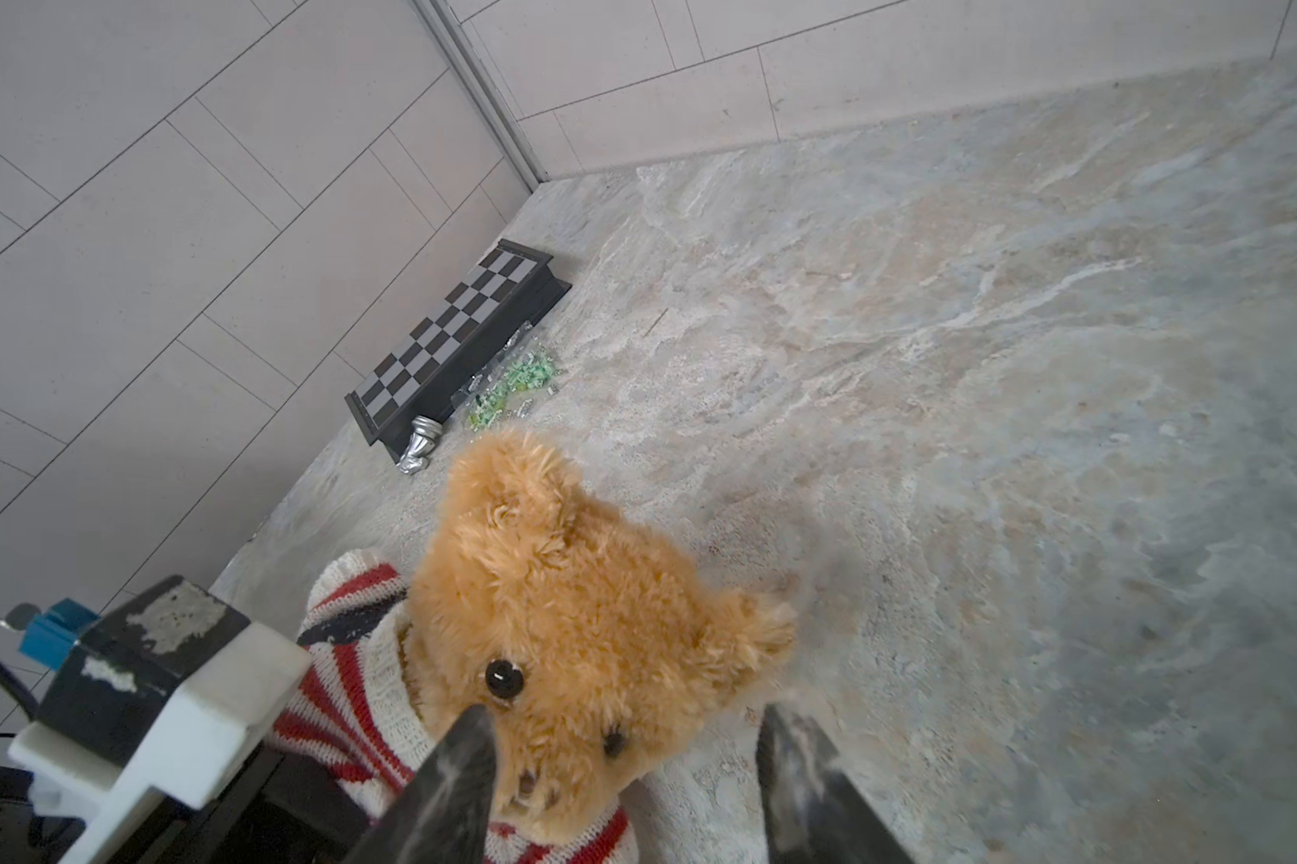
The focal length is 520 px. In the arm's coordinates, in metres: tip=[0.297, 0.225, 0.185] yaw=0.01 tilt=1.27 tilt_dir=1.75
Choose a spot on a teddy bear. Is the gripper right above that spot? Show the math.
Teddy bear: at (554, 618)
Spot straight below the gripper: (815, 856)
Error right in the image ≈ -0.039 m
Error up in the image ≈ 0.043 m
Image right, in the arm's axes = (cos(yaw), sin(yaw)) = (cos(0.01), sin(0.01)) = (1.000, 0.010)
Image up, in the arm's axes = (-sin(yaw), cos(yaw)) = (-0.010, 1.000)
Move = error right · image right + error up · image up = -0.039 · (1.000, 0.010) + 0.043 · (-0.010, 1.000) = (-0.039, 0.043) m
Target = tip + move = (0.297, 0.225) + (-0.039, 0.043) = (0.258, 0.268) m
Length of the move = √((-0.039)² + 0.043²) = 0.058 m
Lined up (within 0.02 m)? 0.058 ≥ 0.02, so no
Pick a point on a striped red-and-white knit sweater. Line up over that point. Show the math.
Striped red-and-white knit sweater: at (348, 720)
Spot straight below the gripper: (815, 856)
Error right in the image ≈ -0.142 m
Error up in the image ≈ 0.035 m
Image right, in the arm's axes = (cos(yaw), sin(yaw)) = (cos(0.01), sin(0.01)) = (1.000, 0.010)
Image up, in the arm's axes = (-sin(yaw), cos(yaw)) = (-0.010, 1.000)
Move = error right · image right + error up · image up = -0.142 · (1.000, 0.010) + 0.035 · (-0.010, 1.000) = (-0.142, 0.034) m
Target = tip + move = (0.297, 0.225) + (-0.142, 0.034) = (0.155, 0.259) m
Length of the move = √((-0.142)² + 0.034²) = 0.146 m
Lined up before moving (within 0.02 m)? 0.146 ≥ 0.02, so no
